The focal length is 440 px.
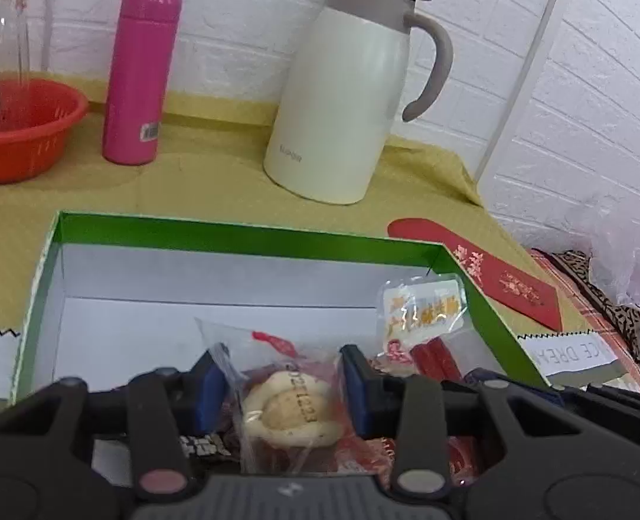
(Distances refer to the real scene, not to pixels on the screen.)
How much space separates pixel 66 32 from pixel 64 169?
7.13 inches

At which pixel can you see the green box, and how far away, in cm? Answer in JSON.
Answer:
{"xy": [222, 232], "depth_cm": 27.5}

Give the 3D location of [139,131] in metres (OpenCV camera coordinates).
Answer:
(-0.192, -0.136, 0.426)

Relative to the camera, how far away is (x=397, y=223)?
524 mm

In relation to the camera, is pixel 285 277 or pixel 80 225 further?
pixel 285 277

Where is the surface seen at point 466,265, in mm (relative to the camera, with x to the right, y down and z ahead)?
(168, 7, 483)

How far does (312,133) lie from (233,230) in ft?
0.77

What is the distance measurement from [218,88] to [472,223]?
1.292 ft

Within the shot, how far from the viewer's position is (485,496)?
0.185 ft

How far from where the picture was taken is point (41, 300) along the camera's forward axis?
18.8cm

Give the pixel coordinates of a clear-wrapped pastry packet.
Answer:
(288,406)

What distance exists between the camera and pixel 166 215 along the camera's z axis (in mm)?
396

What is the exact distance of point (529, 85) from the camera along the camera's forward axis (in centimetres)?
62.9

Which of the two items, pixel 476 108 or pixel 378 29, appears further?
pixel 476 108

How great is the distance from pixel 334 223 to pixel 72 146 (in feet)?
1.03

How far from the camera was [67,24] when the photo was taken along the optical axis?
1.309 ft

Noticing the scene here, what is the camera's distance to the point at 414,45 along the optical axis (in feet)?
1.81

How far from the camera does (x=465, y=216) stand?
0.61 metres

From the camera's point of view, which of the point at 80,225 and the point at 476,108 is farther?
the point at 476,108
